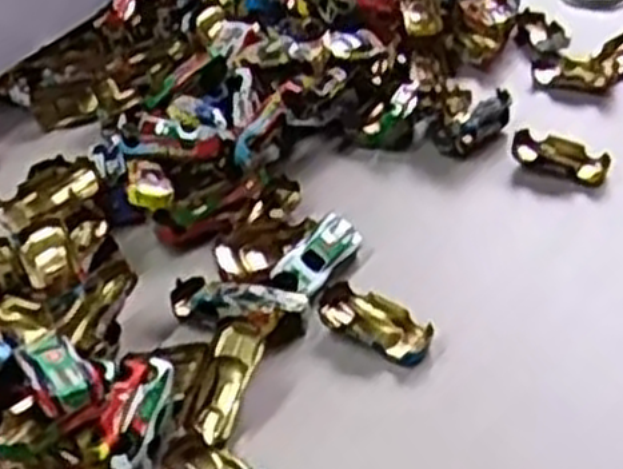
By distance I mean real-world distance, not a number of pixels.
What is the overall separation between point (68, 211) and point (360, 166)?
0.188 meters

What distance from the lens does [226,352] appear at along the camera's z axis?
0.537 meters

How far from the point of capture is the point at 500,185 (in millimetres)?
670

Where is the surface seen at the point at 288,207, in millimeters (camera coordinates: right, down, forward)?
(-14, -17, 662)

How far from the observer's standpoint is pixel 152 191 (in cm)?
64.5

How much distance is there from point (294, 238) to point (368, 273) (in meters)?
0.050

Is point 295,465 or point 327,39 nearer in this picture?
point 295,465

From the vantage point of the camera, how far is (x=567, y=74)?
77.4cm

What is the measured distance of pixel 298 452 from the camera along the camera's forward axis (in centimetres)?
51.1

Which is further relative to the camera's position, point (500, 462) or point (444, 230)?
point (444, 230)

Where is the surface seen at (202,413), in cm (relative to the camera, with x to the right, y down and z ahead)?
(-5.3, 8.8, 52.9)

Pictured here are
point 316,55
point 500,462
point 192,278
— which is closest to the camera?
point 500,462

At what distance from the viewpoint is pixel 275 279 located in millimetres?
585

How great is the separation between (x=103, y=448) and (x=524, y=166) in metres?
0.325

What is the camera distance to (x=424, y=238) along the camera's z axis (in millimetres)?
623

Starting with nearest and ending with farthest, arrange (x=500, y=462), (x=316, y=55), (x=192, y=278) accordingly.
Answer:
(x=500, y=462)
(x=192, y=278)
(x=316, y=55)

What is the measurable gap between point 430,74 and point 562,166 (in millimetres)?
148

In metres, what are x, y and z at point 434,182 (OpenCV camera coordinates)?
(0.080, -0.034, 0.685)

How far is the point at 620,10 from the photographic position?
0.831 meters

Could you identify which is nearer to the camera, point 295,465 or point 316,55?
point 295,465

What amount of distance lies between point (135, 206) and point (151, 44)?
22.0cm

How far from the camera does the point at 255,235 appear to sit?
2.023 feet

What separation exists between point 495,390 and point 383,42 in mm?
312
